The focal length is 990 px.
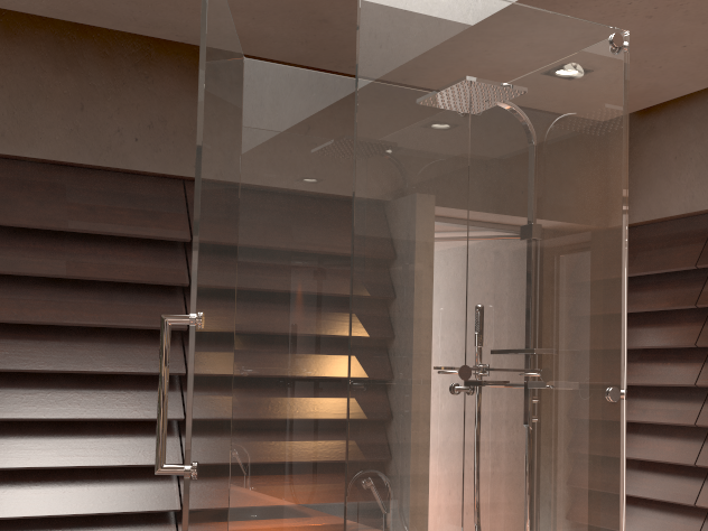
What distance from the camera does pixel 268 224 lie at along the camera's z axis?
11.1ft

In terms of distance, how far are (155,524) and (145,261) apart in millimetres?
1105

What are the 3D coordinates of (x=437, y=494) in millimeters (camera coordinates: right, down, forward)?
(217, 596, 2551)

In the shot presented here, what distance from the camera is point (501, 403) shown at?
8.74ft

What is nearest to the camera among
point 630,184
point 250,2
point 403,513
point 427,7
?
point 403,513

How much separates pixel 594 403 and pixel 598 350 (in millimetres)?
156

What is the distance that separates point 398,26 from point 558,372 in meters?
1.04

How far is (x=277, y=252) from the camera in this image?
3.38m

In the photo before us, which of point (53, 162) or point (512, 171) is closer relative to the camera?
point (512, 171)

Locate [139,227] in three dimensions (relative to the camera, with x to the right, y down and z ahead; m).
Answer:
(-0.89, -0.15, 4.22)

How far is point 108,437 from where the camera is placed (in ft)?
13.5

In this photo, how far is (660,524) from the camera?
4786 millimetres

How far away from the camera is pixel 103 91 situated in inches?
169

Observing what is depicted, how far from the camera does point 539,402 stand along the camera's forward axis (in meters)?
2.72

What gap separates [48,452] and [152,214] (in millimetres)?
1062

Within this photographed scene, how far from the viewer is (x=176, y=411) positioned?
421 centimetres

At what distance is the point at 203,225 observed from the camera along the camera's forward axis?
251 centimetres

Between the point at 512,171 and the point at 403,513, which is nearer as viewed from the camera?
the point at 403,513

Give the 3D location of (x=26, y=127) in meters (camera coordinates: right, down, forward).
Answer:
(-1.31, -0.55, 4.13)

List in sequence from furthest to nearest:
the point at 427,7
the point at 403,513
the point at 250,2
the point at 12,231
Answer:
1. the point at 12,231
2. the point at 250,2
3. the point at 427,7
4. the point at 403,513

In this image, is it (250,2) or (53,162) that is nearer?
(250,2)

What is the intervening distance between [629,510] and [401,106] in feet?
10.6

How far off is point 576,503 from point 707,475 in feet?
7.11
